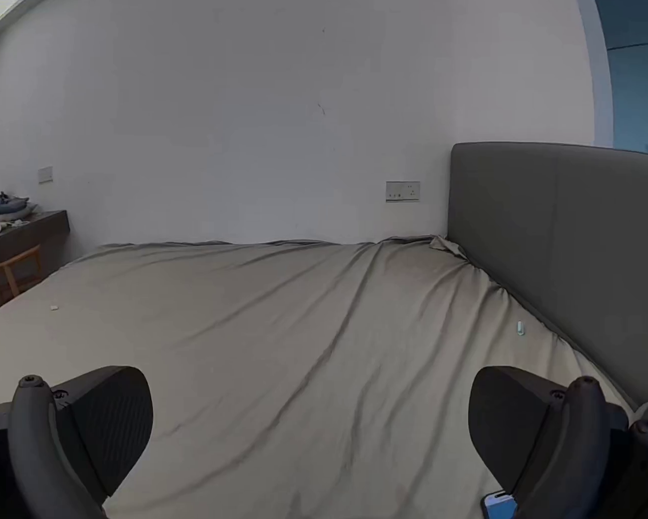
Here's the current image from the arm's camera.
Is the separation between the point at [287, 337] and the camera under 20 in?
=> No
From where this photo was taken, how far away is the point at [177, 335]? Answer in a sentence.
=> The range from the camera to the point at [177, 335] is 677 mm.
